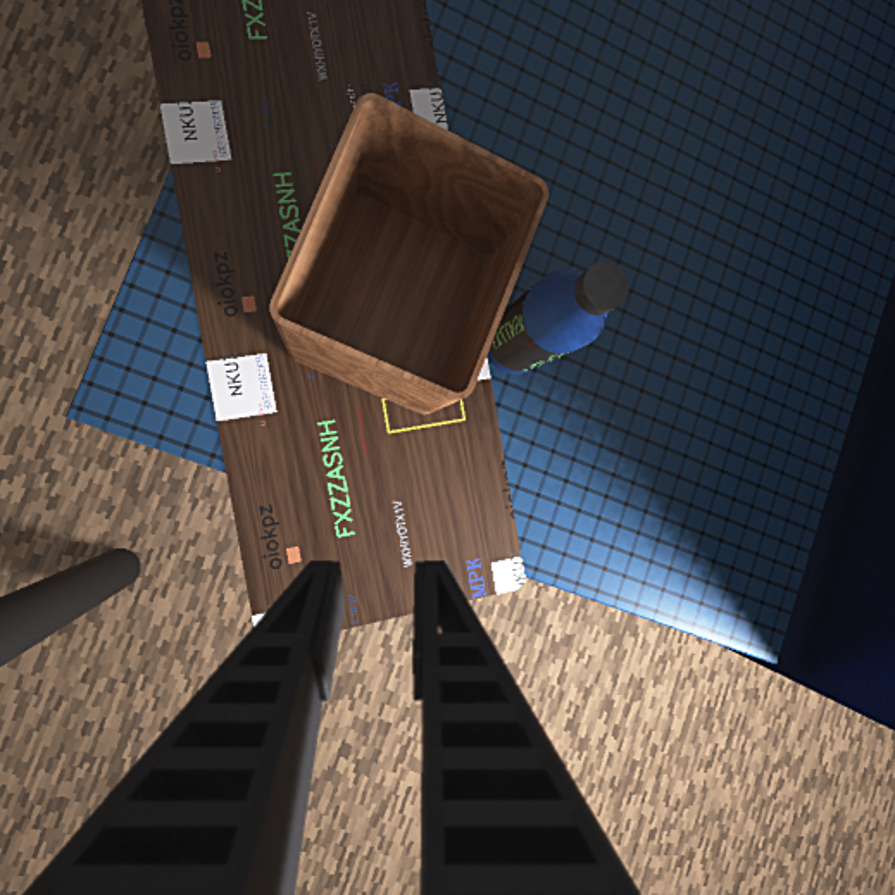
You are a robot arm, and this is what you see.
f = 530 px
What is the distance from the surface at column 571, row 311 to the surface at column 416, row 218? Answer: 0.199 m
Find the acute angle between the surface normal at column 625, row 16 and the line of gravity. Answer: 0 deg
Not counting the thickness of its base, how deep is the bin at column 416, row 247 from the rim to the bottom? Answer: 0.127 m
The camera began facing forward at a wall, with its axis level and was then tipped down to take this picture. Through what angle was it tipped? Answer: 78 deg
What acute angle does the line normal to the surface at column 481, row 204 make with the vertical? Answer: 90 deg
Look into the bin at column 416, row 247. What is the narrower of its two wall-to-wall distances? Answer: 0.132 m
